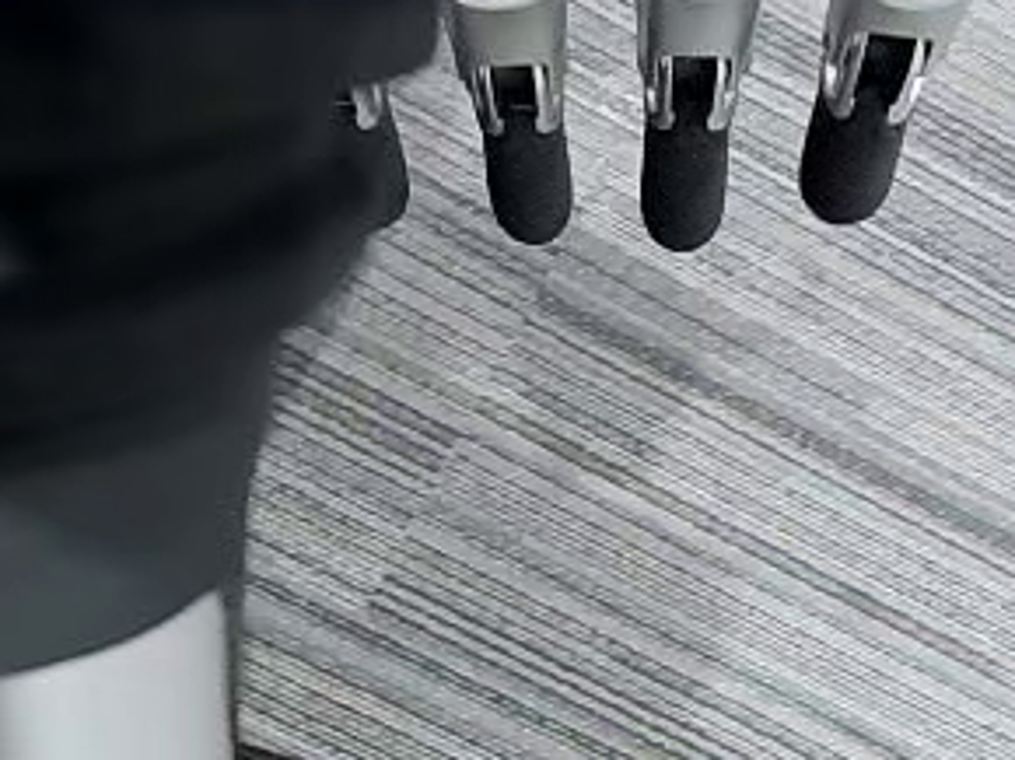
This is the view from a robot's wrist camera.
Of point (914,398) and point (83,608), point (914,398) is lower.
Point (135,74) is 20.7 inches above the floor.
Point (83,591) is 20.1 inches above the floor.
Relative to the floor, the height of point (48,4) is 20.9 inches.
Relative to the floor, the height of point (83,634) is 20.0 inches.
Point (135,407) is 20.3 inches above the floor.
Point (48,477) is 20.3 inches above the floor.
